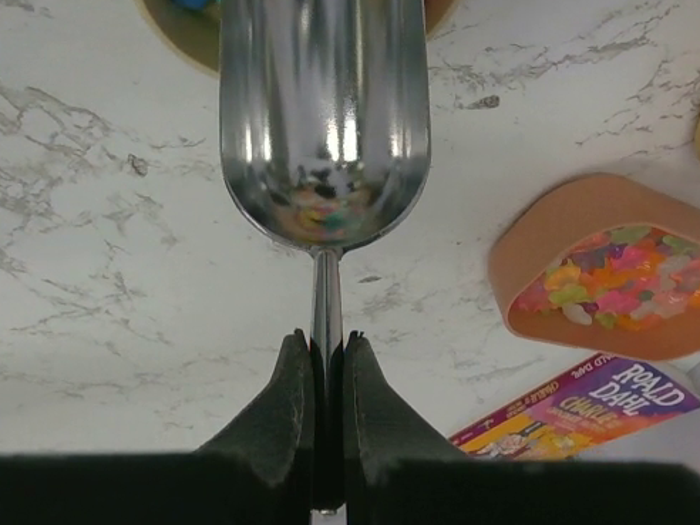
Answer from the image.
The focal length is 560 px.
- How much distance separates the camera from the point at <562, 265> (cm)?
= 31.2
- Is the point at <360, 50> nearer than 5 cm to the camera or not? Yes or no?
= No
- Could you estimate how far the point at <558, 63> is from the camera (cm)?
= 24.8
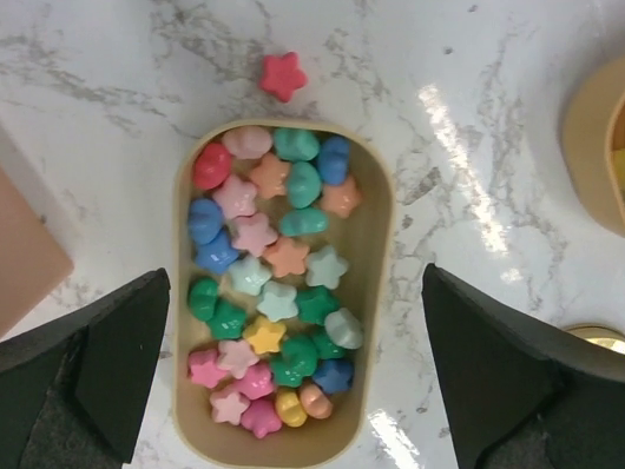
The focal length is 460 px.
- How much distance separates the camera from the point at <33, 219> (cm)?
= 24.3
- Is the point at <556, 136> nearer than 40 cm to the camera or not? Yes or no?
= Yes
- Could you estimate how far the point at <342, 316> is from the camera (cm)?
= 24.9
